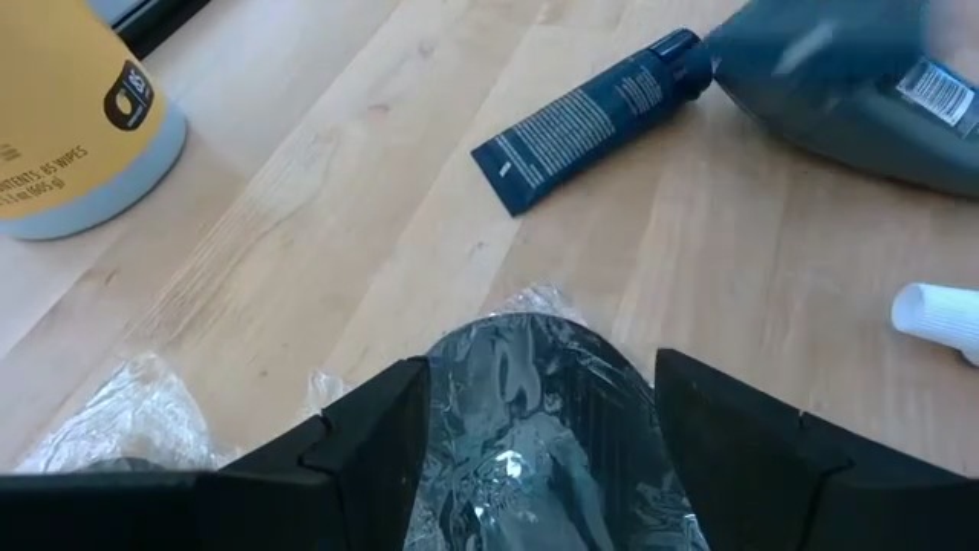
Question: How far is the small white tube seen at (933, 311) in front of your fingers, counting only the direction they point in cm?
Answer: 2.8 cm

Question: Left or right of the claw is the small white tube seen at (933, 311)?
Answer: right

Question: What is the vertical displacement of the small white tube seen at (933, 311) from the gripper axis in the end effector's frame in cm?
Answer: 0.2 cm up

